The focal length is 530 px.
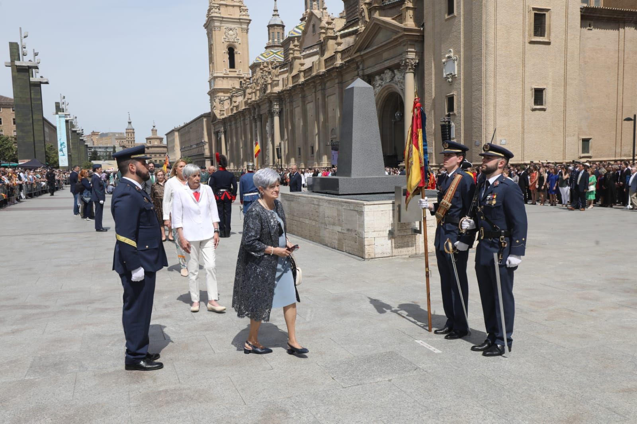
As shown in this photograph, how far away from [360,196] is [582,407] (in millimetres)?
7819

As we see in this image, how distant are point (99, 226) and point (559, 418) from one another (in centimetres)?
1461

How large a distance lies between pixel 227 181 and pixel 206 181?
4.41 meters

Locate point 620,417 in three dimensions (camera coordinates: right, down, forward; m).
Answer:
(2.12, 1.44, 3.75)

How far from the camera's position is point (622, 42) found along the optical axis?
30094 mm

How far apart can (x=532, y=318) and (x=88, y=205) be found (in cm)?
1708

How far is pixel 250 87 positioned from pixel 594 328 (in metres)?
70.2

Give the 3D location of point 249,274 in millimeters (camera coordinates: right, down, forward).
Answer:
(-653, 589, 5016)

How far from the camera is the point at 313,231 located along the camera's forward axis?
41.4 ft

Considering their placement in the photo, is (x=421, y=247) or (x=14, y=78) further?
(x=14, y=78)

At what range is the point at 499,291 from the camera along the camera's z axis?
499cm

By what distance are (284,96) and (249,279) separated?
52455 mm

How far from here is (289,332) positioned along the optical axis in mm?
5133

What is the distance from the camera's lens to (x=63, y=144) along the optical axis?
4934 centimetres

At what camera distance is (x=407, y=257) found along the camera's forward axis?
10.3m

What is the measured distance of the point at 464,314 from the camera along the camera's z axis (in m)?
5.55

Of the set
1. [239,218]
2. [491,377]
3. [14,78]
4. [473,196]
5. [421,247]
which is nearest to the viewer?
[491,377]

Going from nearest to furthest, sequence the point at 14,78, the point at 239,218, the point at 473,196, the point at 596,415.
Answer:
the point at 596,415
the point at 473,196
the point at 239,218
the point at 14,78

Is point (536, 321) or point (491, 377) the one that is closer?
point (491, 377)

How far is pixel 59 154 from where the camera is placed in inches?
1959

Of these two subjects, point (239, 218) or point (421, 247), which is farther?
point (239, 218)

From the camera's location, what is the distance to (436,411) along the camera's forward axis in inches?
154

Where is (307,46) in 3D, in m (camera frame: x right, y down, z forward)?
(-1.43, -21.54, 69.50)
